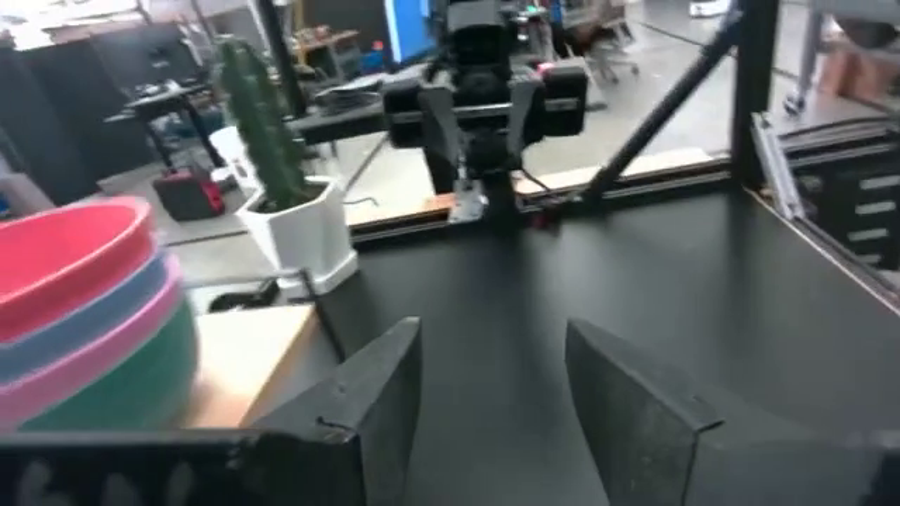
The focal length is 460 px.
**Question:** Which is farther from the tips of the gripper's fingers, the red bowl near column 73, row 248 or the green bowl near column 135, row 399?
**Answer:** The red bowl

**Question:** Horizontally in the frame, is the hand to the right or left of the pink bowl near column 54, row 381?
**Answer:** Right

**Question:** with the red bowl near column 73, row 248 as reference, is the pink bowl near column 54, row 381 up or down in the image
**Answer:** Down

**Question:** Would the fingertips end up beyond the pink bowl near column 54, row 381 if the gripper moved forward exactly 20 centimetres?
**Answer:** Yes

